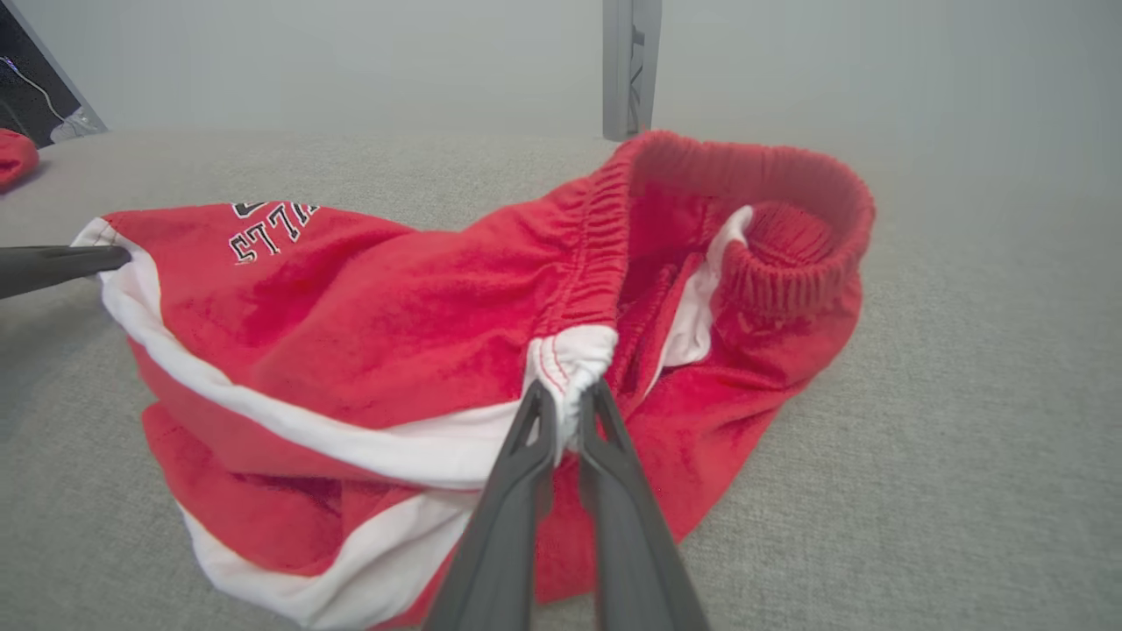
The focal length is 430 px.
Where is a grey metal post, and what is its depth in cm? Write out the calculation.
Location: (632, 70)
Edges: (602, 70), (656, 70)
Apparent size = 656 - 602 = 54 px
Actual size ≈ 6.8 cm
Distance from the camera = focal length * actual size / apparent size = 430 * 6.8 / 54 = 54.1 cm
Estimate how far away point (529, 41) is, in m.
0.540
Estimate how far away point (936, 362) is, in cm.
16.8
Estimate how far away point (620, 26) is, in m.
0.510
